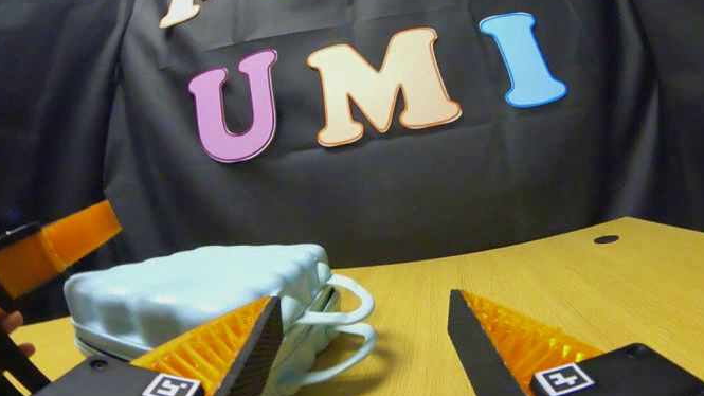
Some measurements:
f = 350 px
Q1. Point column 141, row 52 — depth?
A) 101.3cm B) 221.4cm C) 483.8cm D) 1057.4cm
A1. A

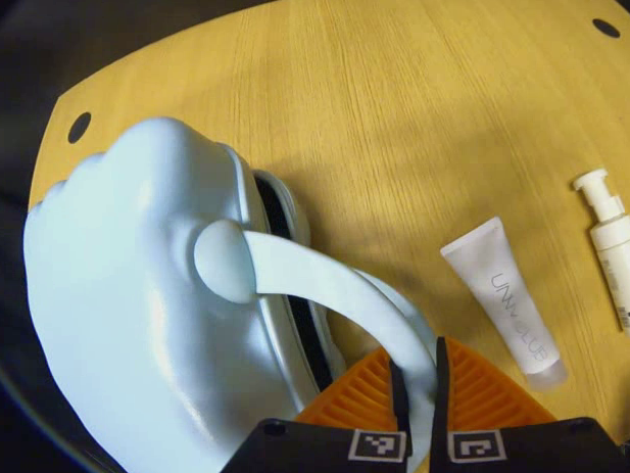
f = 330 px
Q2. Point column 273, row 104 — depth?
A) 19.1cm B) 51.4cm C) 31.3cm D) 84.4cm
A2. C

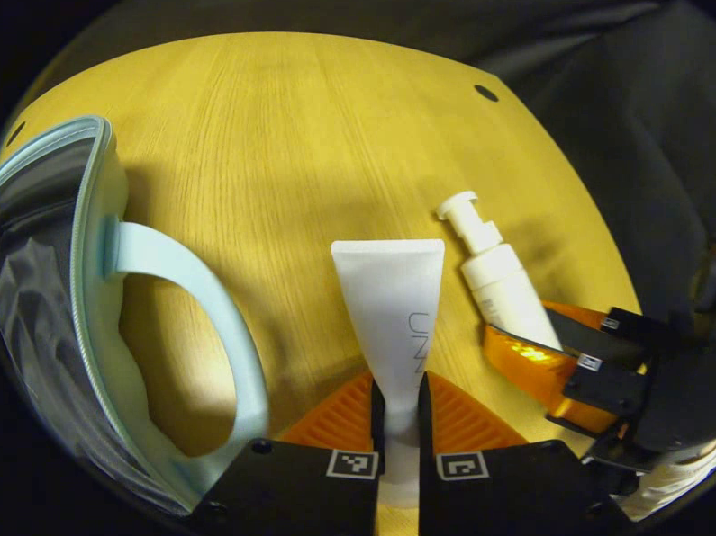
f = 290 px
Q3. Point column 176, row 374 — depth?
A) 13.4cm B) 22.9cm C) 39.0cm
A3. A

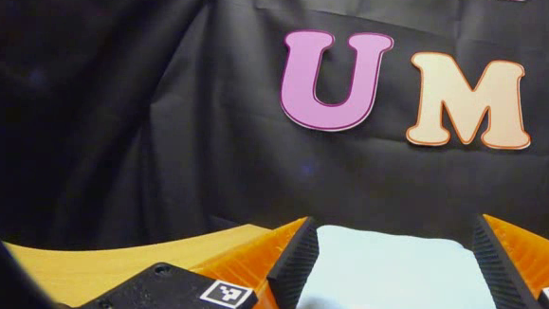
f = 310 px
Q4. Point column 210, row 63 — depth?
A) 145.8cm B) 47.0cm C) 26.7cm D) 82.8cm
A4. D

